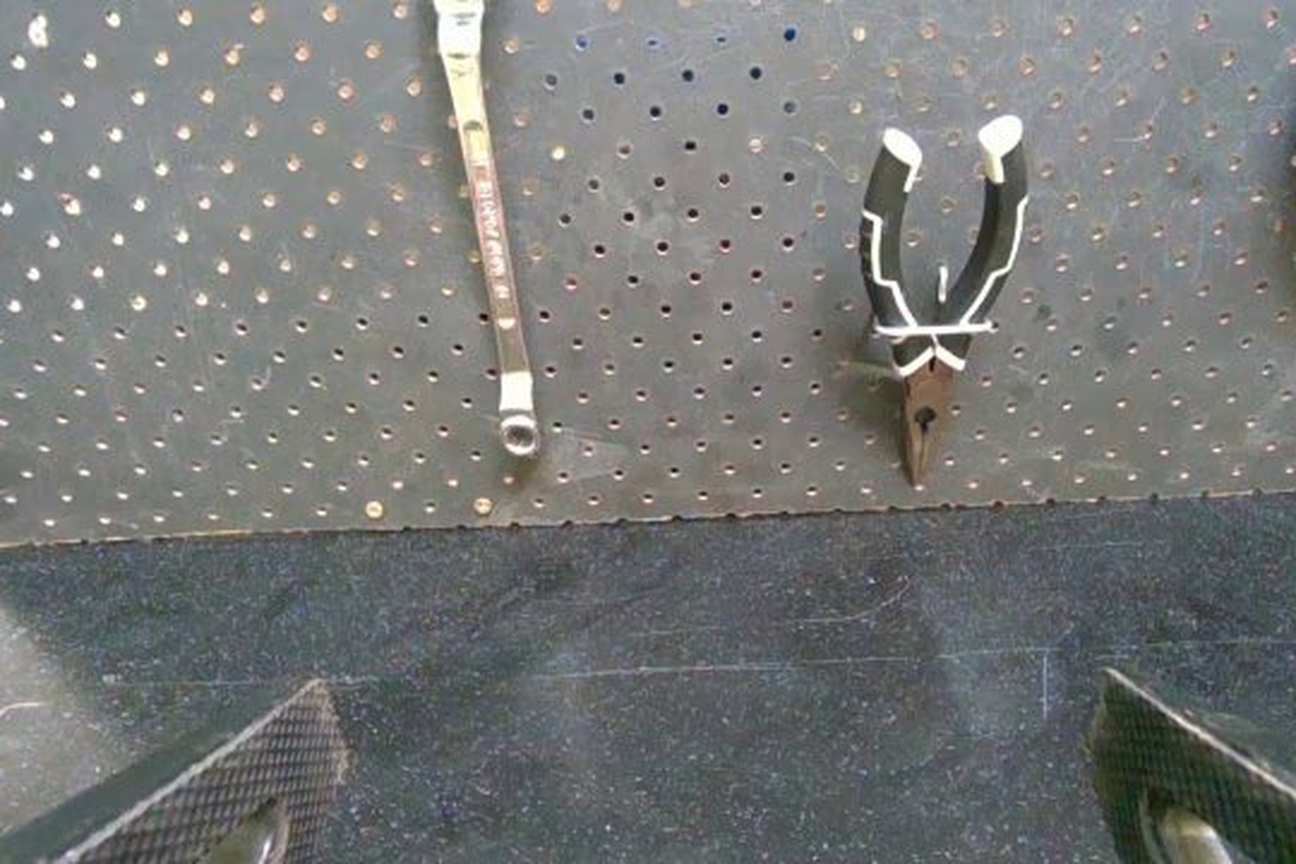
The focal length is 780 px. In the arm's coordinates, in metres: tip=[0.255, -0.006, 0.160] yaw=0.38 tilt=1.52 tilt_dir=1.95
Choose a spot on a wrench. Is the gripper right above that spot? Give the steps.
Wrench: at (493, 229)
Going straight down, the gripper lands: below the picture
Gap right in the picture ~ -0.094 m
Gap up in the picture ~ 0.238 m
Picture right, in the arm's axes = (cos(yaw), sin(yaw)) = (cos(0.38), sin(0.38)) = (0.929, 0.371)
Picture up, in the arm's axes = (-sin(yaw), cos(yaw)) = (-0.371, 0.929)
Move = gap right * picture right + gap up * picture up = -0.094 * (0.929, 0.371) + 0.238 * (-0.371, 0.929) = (-0.176, 0.186) m
New position = tip + move = (0.255, -0.006) + (-0.176, 0.186) = (0.079, 0.180) m
Distance to move = sqrt((-0.176)**2 + 0.186**2) = 0.256 m
Lined up (within 0.02 m)? 0.256 >= 0.02, so no
